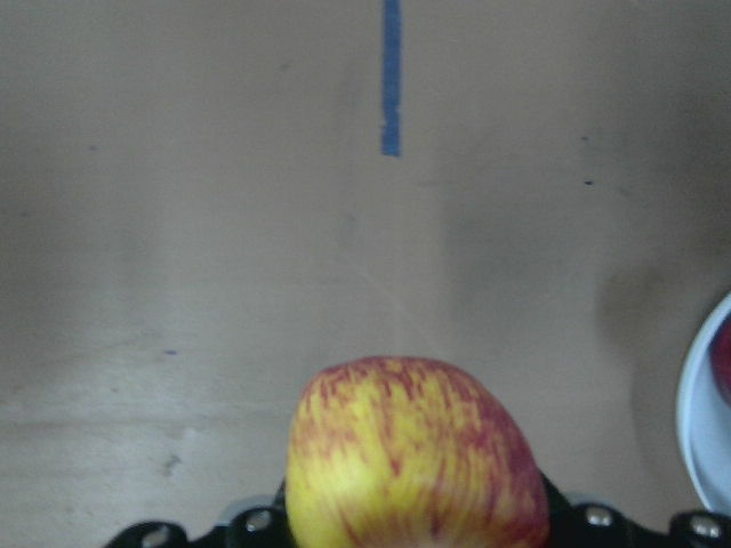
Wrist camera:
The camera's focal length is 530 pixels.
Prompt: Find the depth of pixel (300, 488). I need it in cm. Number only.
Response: 10.7

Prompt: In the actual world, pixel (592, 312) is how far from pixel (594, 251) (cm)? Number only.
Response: 3.3

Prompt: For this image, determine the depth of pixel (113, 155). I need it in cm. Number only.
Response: 26.6

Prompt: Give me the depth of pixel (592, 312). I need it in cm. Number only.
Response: 29.1

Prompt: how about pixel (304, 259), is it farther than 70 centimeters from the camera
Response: no

